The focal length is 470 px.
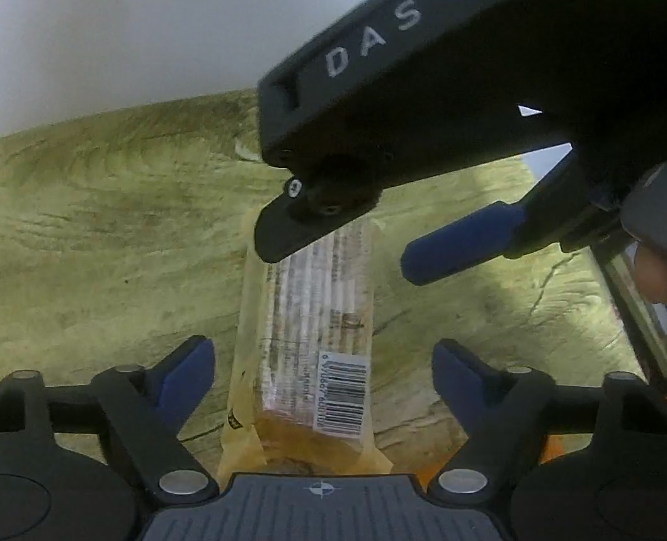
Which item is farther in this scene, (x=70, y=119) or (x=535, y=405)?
(x=70, y=119)

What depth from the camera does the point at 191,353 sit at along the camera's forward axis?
5.03 inches

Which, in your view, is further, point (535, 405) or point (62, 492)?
point (535, 405)

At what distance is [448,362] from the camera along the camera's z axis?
0.126 meters

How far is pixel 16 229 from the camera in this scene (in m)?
0.191

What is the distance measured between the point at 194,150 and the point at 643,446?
23.4 cm

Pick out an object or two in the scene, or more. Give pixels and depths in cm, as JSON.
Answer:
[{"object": "counter", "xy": [39, 224], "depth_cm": 19.6}]

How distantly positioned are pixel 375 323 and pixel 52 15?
211 mm

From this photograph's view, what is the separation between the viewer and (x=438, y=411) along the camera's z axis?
20.5cm

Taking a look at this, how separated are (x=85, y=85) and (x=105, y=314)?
12.4 cm

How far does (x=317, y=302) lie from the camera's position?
164mm

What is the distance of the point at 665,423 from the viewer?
72 millimetres

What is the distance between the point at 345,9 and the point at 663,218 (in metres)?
0.225

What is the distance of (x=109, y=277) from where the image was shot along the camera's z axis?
195mm

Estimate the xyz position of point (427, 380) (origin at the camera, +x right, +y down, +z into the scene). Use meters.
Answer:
(0.043, 0.051, 0.211)

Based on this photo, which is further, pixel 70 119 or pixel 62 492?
pixel 70 119

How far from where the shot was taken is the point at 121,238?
0.205 meters

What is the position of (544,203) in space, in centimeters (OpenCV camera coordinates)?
(6.8, -2.1, 14.1)
